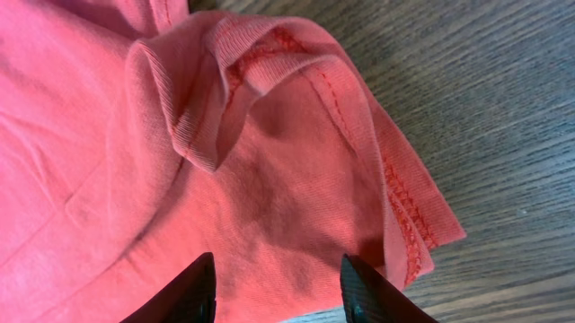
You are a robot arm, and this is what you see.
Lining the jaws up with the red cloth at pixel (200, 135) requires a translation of 2.7 centimeters to the left and 3.9 centimeters up.
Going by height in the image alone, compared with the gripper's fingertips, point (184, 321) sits lower.
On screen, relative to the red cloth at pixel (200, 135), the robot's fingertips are lower.
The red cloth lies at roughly 9.4 centimeters from the camera.
